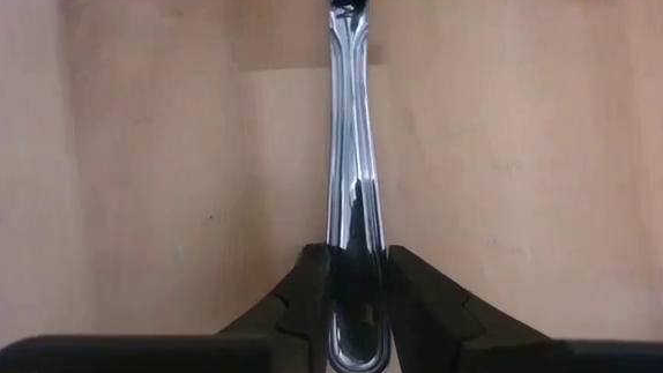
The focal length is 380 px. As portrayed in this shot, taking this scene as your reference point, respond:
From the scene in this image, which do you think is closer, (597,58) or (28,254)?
(28,254)

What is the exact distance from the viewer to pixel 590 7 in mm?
113

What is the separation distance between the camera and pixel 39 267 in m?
0.079

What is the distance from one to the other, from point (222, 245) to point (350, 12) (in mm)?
64

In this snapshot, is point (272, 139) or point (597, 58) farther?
point (597, 58)

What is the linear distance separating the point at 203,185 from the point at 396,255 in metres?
0.051

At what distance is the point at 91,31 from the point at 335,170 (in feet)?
0.206

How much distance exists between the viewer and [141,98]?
84 millimetres

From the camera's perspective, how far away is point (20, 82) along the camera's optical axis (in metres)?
0.080

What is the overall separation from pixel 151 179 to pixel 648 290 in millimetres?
147

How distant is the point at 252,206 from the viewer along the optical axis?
87mm

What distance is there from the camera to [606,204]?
11.3cm

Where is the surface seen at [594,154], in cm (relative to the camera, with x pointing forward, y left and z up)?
(11.2, -7.9, 1.0)

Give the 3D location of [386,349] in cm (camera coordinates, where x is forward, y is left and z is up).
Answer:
(9.3, -1.4, -4.1)

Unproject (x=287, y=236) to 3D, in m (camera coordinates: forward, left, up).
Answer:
(0.089, 0.011, -0.012)

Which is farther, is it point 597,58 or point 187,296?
point 597,58

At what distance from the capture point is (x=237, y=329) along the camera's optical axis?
5.8 cm

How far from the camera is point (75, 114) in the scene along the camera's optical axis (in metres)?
0.082

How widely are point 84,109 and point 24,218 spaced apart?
27mm

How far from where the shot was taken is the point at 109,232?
81 millimetres

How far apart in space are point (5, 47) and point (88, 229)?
4.2 centimetres
